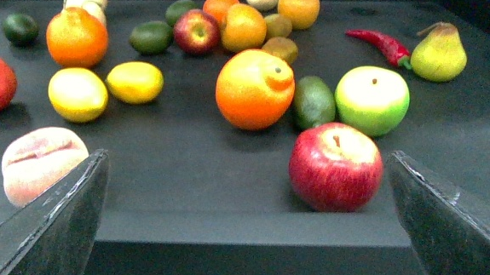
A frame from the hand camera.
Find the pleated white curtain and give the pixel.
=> no pleated white curtain in this image
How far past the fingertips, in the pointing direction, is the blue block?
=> not found
